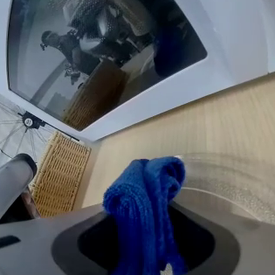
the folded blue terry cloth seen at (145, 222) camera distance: 7.5cm
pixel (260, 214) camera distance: 5.9cm
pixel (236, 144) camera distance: 9.4cm
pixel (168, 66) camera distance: 11.0cm
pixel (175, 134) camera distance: 15.2cm
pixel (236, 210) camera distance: 7.1cm
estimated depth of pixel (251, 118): 9.3cm
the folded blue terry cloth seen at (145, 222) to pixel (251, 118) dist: 12.0cm
